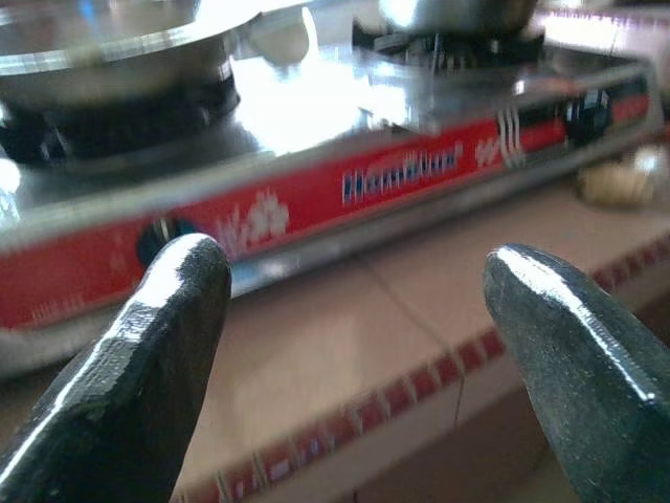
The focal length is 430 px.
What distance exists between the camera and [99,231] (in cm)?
25.0

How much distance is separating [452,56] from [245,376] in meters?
0.392

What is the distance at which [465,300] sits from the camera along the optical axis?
311 millimetres

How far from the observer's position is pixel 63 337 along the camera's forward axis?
10.20 inches

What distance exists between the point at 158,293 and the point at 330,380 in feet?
0.677

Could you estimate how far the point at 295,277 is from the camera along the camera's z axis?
339 mm

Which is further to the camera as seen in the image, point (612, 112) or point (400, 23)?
point (400, 23)

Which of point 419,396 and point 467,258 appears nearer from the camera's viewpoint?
point 419,396

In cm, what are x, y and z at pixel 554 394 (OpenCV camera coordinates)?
(3.8, 2.6, 7.6)

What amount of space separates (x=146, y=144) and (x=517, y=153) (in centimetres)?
30.8

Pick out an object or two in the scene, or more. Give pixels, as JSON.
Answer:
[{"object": "stove", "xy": [314, 115]}]

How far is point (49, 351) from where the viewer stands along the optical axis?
0.259 meters

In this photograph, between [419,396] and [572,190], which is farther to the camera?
[572,190]

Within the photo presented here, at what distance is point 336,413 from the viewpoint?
24.8 cm

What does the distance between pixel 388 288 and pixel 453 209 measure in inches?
3.82

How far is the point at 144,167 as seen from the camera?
0.295 metres

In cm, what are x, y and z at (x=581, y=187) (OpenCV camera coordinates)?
(23.2, -6.1, 40.5)

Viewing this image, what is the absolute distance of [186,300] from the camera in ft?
0.244
